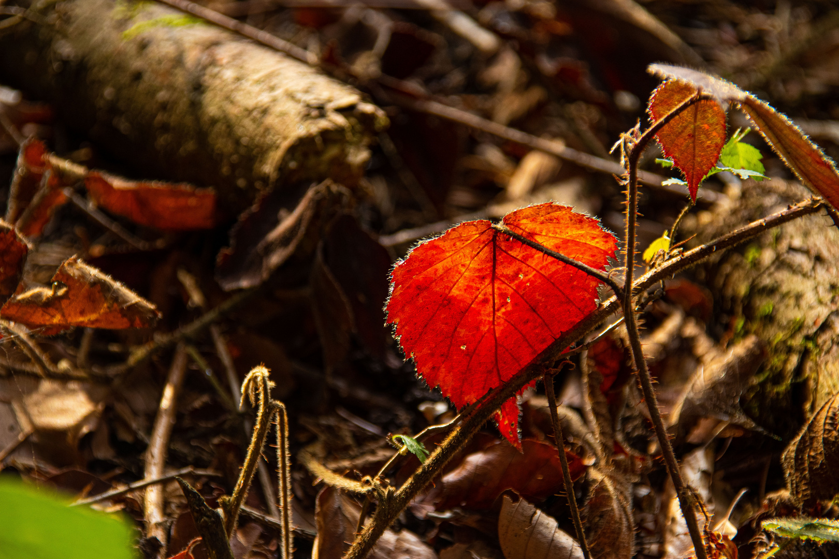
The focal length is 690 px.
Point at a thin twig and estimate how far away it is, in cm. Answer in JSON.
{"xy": [247, 422], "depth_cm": 26.0}
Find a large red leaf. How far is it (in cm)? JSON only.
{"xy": [494, 300], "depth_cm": 19.9}
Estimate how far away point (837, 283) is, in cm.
25.7
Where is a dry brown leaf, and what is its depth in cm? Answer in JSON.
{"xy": [503, 476], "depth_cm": 23.2}
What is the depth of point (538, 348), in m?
0.199
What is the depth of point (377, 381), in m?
0.299
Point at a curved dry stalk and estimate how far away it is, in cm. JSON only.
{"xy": [258, 440], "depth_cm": 19.0}
